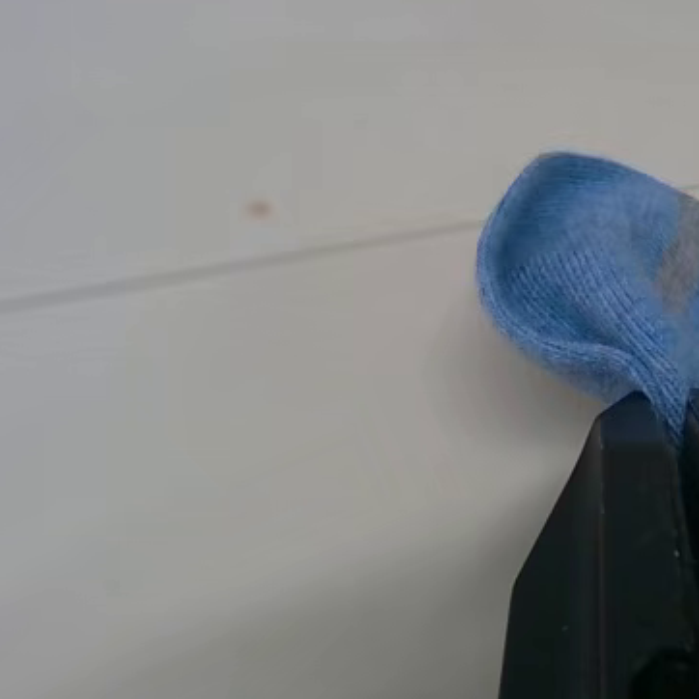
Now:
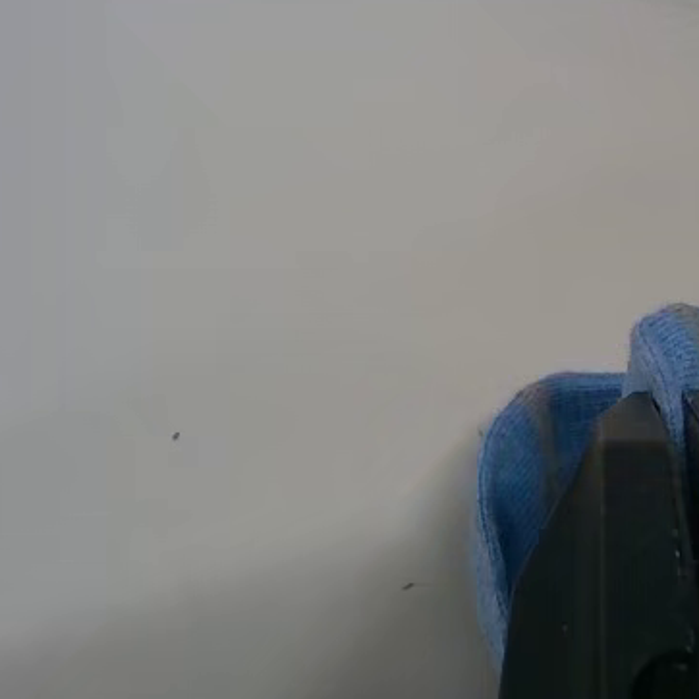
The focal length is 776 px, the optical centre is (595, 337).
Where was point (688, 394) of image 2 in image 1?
on the gripper
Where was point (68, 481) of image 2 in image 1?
out of view
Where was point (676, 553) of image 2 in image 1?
on the gripper
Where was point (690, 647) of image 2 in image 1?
on the gripper
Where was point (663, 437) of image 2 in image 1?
on the gripper
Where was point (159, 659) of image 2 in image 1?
out of view
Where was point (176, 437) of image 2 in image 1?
out of view
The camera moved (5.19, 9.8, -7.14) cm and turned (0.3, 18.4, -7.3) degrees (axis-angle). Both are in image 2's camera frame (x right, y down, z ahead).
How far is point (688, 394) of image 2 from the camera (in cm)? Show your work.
In image 1: it moves with the camera, so can't triangulate
Depth by eye ≈ 8.9 cm
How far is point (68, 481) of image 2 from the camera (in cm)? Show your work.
In image 1: out of view, so can't triangulate
Depth by eye ≈ 11.3 cm
